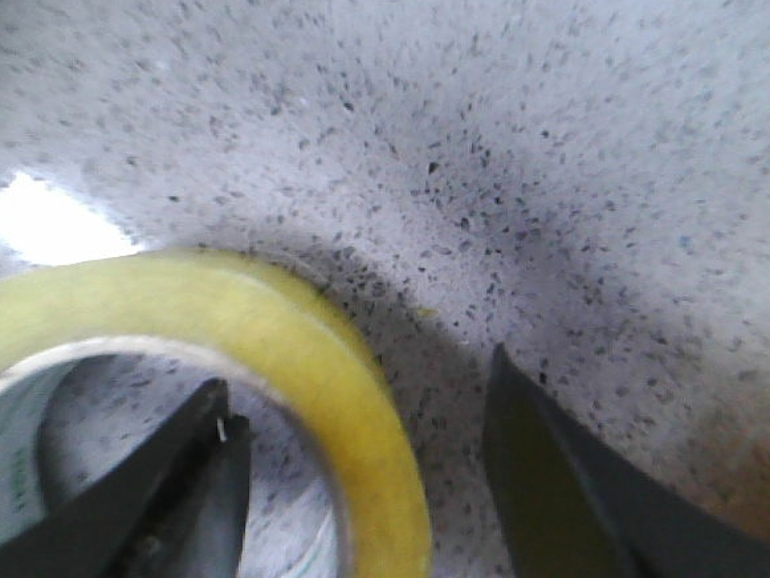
**Question:** From the tips of the fingers, how far is it to the tape? Roughly is fine.
**Answer:** The tape sits 35mm from the gripper's fingertips.

